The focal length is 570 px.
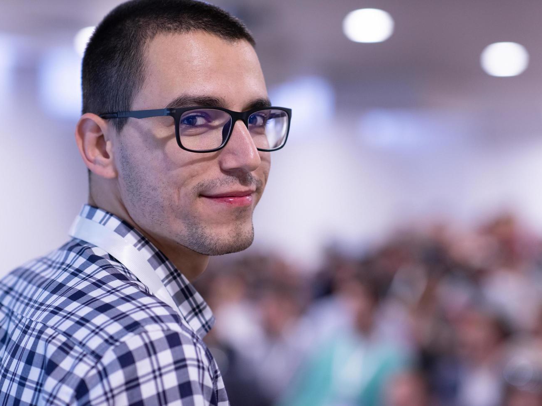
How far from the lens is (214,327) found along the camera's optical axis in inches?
144

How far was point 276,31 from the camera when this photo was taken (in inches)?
179

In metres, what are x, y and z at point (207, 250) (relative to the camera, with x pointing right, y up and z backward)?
(-0.11, -0.08, -0.96)

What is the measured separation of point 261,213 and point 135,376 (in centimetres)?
698

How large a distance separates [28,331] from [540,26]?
4373 mm

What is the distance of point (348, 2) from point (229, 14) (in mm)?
2968

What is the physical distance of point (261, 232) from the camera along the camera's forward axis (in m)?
7.72

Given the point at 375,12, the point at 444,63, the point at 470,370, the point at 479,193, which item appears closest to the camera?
the point at 470,370

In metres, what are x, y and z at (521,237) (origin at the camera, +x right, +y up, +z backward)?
(3.08, -0.43, -6.92)

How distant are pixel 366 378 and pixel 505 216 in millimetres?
4763

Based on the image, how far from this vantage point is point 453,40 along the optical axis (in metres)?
4.81

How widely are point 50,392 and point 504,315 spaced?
3091 millimetres

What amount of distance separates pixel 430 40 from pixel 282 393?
3.27m

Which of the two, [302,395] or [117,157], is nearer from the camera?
[117,157]

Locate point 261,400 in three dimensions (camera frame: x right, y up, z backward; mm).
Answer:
(-52, -1078, -3086)

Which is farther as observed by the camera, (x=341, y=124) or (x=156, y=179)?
(x=341, y=124)

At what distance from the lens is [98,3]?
375cm

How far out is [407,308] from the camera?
4.18 metres

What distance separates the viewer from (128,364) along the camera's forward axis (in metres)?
0.68

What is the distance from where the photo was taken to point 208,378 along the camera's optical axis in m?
0.74

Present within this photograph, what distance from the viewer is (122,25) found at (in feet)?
3.44

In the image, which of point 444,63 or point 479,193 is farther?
point 479,193

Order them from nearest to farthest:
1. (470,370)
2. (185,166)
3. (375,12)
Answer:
(185,166)
(470,370)
(375,12)
